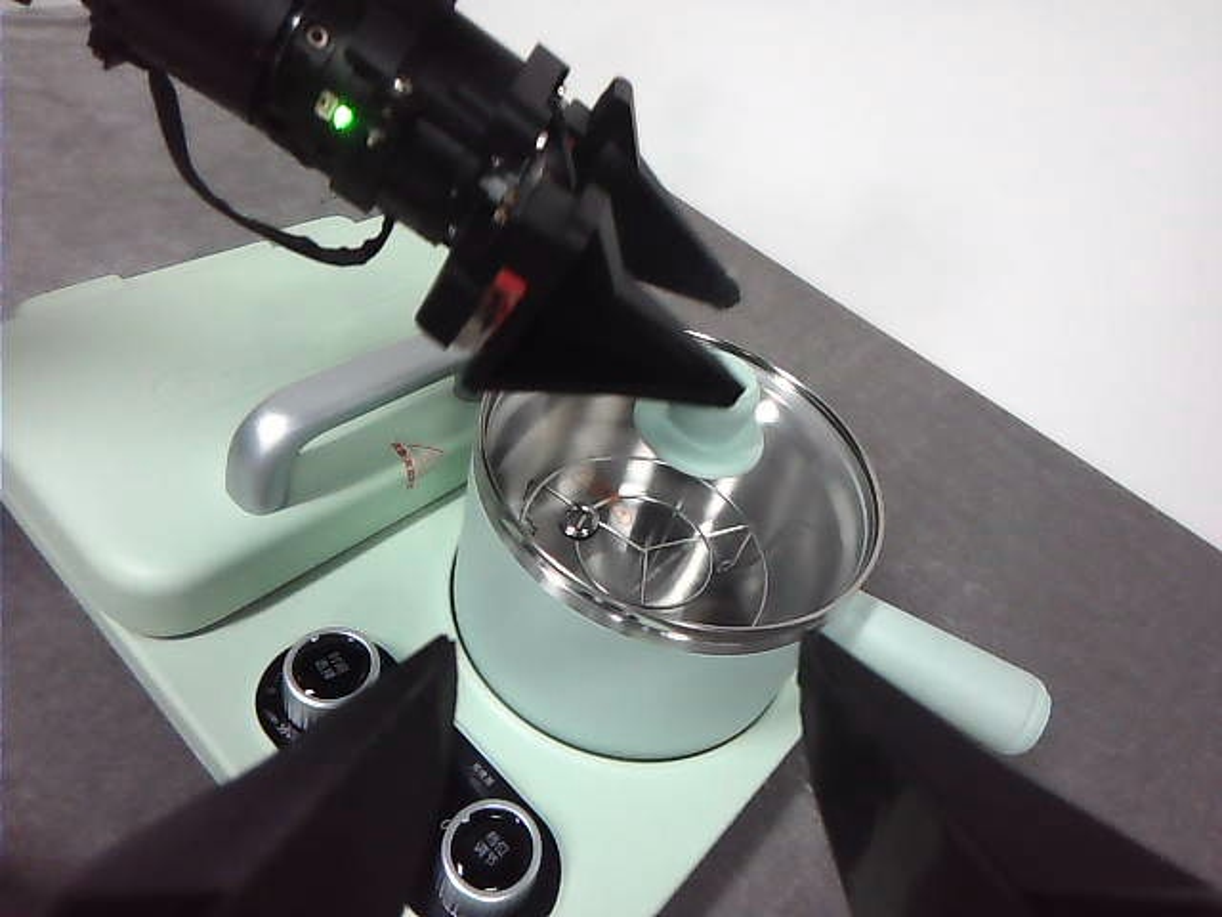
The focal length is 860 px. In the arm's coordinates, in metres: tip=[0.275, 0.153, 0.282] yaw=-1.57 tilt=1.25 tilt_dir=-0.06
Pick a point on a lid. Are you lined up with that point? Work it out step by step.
Lid: at (678, 505)
Where the gripper would land, going straight down: below the picture
Gap right in the picture ≈ 0.054 m
Gap up in the picture ≈ 0.200 m
Picture right, in the arm's axes = (cos(yaw), sin(yaw)) = (cos(-1.57), sin(-1.57)) = (0.001, -1.000)
Picture up, in the arm's axes = (-sin(yaw), cos(yaw)) = (1.000, 0.001)
Move = gap right × picture right + gap up × picture up = 0.054 × (0.001, -1.000) + 0.200 × (1.000, 0.001) = (0.200, -0.054) m
Target = tip + move = (0.275, 0.153) + (0.200, -0.054) = (0.475, 0.099) m
Distance to move = √(0.200² + (-0.054)²) = 0.207 m
Lined up (within 0.02 m)? 0.207 ≥ 0.02, so no
